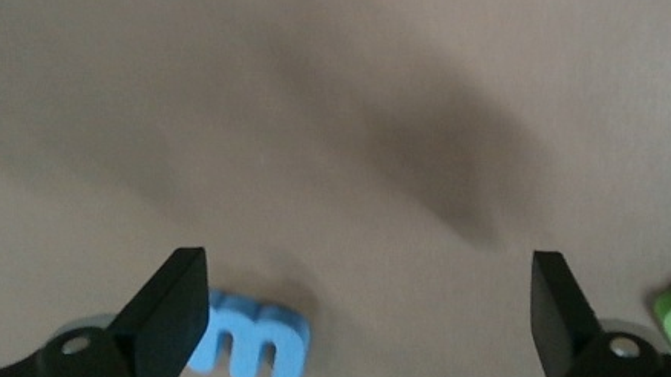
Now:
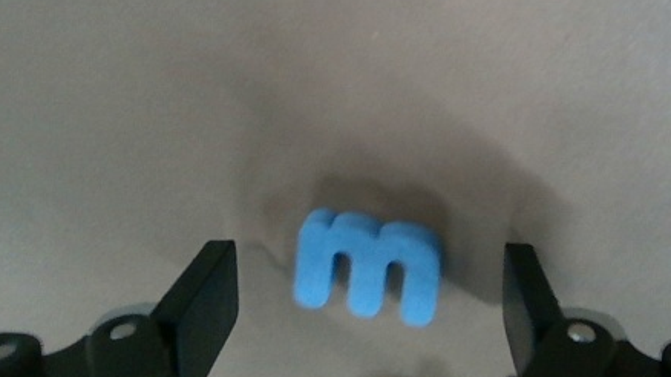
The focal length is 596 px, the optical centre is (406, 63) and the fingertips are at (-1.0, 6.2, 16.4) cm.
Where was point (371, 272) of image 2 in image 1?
[248, 350]
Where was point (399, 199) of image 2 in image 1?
[276, 290]
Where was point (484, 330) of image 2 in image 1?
out of view
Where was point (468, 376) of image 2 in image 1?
out of view
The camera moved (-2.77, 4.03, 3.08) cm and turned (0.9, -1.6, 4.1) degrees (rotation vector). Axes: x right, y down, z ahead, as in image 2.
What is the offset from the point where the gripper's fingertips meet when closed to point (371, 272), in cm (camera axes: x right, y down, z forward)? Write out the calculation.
Same point in image 1: (248, 350)
Lens distortion: small
Without the rotation = (248, 350) rotated by (-0.9, 1.6, -4.1) degrees = (286, 370)
Disparity in y = 370 − 272 = 98 px
Pixels from centre = 370 − 63 = 307 px
Depth = (focal length × move down − pixels from centre × move ahead) / disparity = (596 × 4.03 − 307 × 3.08) / 98 = (2401.88 − 945.56) / 98 = 1456.32 / 98 = 14.9 cm
Right of the camera = (x − centre x) × depth / focal length = (371 − 406) × 14.9 / 596 = -0.9 cm
Down from the camera = (y − centre y) × depth / focal length = (272 − 63) × 14.9 / 596 = 5.2 cm
Offset = (right, down, depth) − fingertips = (-0.9, 5.2, 14.9) − (-1.0, 6.2, 16.4) = (0.1, -1.0, -1.5) cm
Between the fingers? maybe
